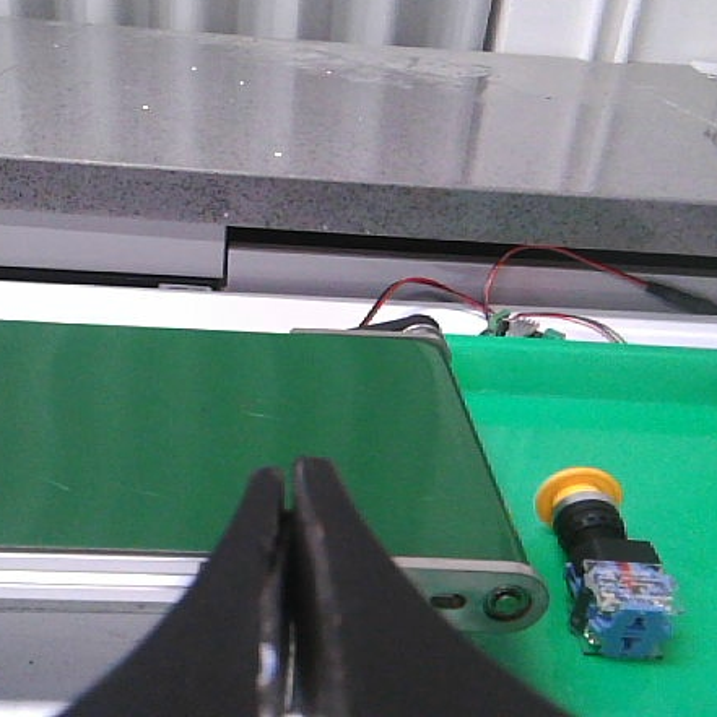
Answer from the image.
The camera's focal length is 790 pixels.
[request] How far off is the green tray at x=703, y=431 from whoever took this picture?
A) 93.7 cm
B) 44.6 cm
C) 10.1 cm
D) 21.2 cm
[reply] B)
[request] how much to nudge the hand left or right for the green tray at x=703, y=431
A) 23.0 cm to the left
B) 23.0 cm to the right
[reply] B)
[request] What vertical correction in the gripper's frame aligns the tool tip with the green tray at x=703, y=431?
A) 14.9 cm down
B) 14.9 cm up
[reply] A)
